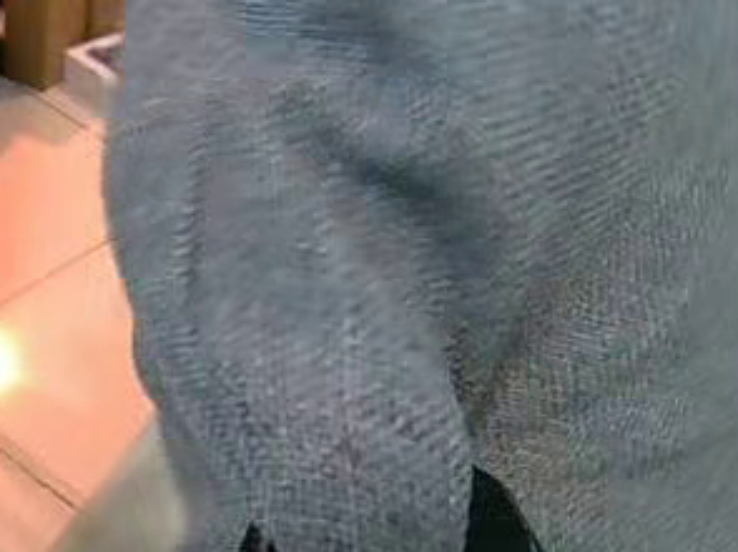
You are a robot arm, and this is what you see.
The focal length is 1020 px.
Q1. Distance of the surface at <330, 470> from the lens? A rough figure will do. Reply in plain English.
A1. The depth is 8 cm.

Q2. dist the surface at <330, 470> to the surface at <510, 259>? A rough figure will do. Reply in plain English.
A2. Approximately 4 cm.

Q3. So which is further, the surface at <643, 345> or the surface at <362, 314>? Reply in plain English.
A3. My answer is the surface at <643, 345>.

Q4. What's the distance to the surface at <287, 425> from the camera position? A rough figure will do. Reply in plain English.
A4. That's 9 cm.

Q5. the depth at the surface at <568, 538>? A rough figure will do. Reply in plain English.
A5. 12 cm or so.

